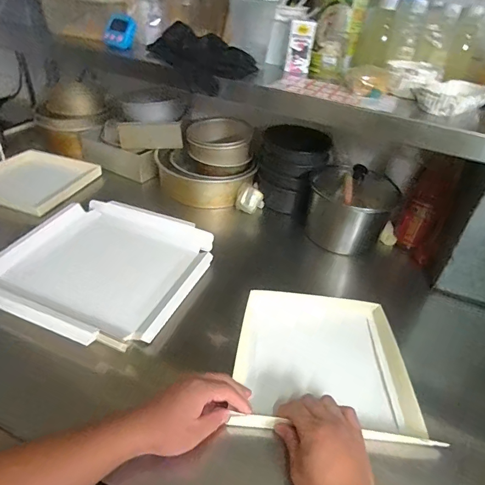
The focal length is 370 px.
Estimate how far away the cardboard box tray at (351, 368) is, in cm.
56.8
